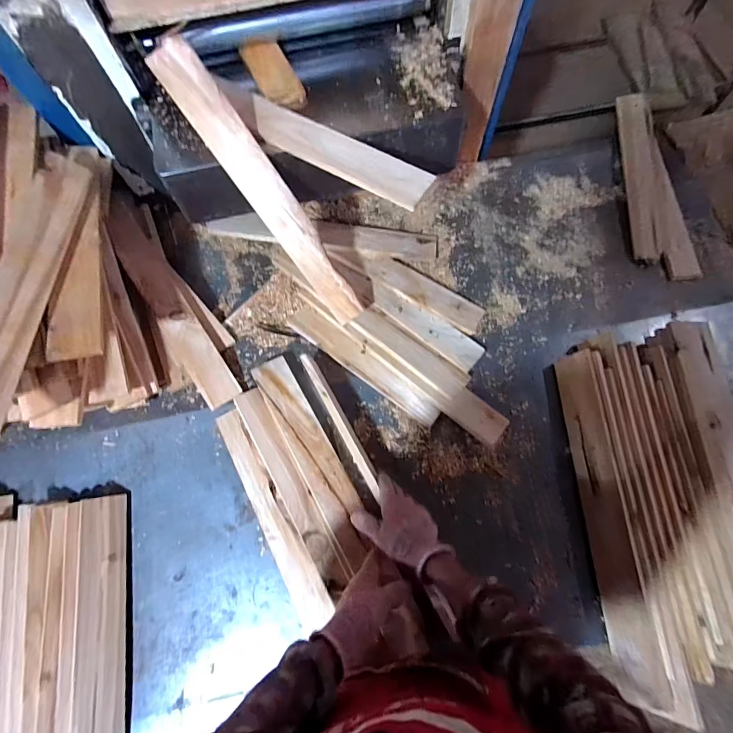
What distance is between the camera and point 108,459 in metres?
0.729

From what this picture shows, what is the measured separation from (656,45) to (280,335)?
7.015ft

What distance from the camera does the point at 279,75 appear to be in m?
0.660

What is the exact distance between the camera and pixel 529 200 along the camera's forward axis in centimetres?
89.6

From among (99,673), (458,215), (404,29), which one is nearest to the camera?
(99,673)

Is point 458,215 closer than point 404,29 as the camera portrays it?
No

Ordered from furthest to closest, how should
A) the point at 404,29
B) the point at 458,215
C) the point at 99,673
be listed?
the point at 458,215
the point at 404,29
the point at 99,673

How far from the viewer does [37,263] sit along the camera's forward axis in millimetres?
575

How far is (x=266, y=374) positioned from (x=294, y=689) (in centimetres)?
46.9

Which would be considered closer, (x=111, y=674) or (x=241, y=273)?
(x=111, y=674)

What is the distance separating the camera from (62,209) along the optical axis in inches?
24.39

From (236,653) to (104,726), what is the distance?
19.6 cm

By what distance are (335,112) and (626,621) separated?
93.4 cm

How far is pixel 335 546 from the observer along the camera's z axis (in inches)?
24.72

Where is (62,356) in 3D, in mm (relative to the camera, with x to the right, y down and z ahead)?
(-439, -15, 549)

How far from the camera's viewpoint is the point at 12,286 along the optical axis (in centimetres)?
54.7

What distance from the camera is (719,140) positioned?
920 millimetres

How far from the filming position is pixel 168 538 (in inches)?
26.97

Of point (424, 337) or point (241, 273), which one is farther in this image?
point (241, 273)

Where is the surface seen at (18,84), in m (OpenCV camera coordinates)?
(-0.569, -0.461, 0.620)

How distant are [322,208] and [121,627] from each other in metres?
0.884

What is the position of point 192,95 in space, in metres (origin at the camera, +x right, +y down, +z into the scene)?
(-0.259, -0.403, 0.566)

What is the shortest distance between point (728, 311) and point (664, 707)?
711 millimetres
